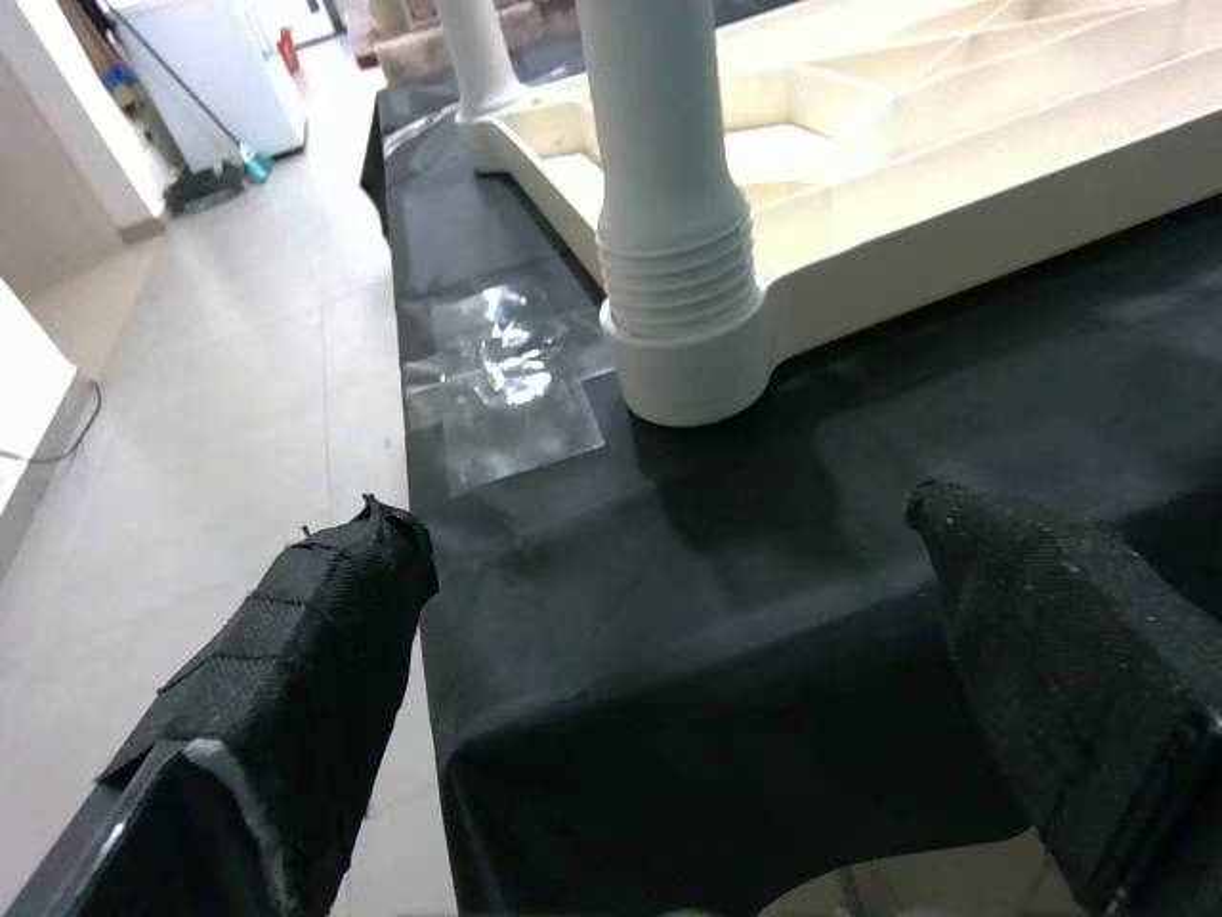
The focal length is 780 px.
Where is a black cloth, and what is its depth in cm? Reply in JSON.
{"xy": [697, 705], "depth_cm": 17.5}
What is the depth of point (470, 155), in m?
0.519
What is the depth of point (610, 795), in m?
0.177
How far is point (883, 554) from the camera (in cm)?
19.2
